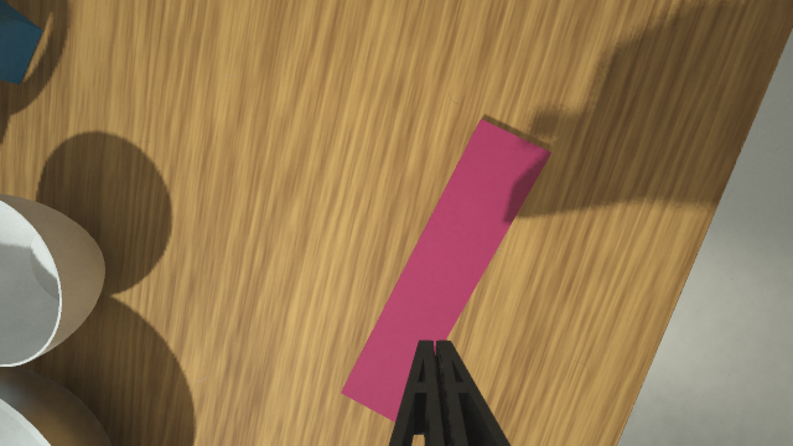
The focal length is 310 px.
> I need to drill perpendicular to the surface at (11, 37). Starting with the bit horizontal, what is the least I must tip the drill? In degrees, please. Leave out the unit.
0
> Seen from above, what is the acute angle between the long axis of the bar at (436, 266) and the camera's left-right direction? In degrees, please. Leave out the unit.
64
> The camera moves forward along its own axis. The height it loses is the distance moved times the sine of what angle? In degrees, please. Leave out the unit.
80
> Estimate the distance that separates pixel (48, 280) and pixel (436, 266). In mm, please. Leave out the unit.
218
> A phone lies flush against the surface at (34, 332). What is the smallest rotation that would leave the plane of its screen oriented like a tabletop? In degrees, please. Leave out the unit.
60
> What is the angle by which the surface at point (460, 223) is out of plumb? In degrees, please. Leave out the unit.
90
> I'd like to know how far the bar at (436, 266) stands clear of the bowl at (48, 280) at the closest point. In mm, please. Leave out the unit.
132
